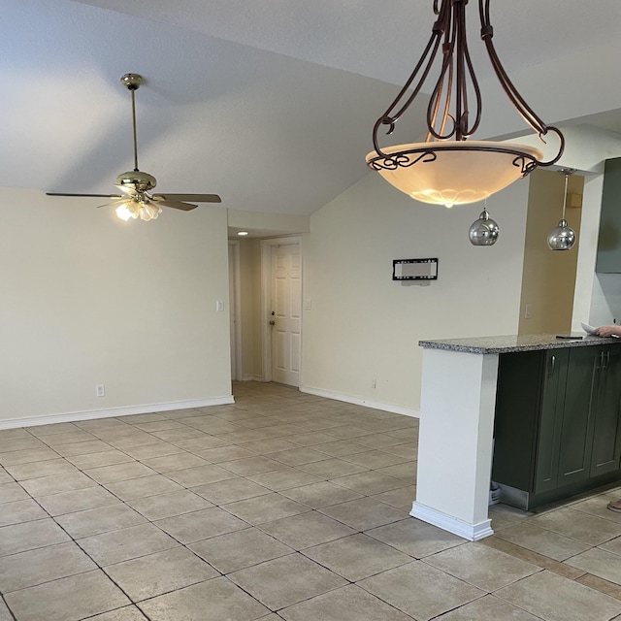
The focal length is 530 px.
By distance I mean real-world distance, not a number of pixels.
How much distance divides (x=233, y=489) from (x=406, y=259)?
10.2 ft

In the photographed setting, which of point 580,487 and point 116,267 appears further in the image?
point 116,267

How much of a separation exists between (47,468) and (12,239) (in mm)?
2230

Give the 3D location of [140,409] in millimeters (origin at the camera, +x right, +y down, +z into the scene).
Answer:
(-1839, 1074, 5676)

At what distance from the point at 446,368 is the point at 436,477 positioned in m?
0.65

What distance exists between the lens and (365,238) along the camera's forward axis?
606cm

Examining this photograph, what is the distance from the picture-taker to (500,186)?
169 centimetres

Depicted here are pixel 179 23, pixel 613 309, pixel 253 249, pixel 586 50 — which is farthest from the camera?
pixel 253 249

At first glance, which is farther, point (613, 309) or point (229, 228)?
point (229, 228)

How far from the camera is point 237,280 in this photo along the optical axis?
7.53m

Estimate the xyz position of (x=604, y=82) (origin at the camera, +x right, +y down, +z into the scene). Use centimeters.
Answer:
(156, -121, 279)

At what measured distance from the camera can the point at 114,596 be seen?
2311 mm

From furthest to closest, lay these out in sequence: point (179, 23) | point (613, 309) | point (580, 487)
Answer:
point (613, 309)
point (580, 487)
point (179, 23)

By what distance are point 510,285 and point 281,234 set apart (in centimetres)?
329

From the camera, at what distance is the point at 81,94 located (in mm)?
3699

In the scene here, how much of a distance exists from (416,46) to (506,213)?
2580 millimetres

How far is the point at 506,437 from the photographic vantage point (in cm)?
330

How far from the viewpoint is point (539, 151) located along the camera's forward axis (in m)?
1.57

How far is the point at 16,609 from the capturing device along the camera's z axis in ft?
7.23

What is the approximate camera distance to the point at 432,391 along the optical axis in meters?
3.06

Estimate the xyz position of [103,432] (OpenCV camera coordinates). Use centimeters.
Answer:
(-195, 115, 495)

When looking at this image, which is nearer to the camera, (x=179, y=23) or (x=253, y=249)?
(x=179, y=23)

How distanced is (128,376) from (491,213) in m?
4.01
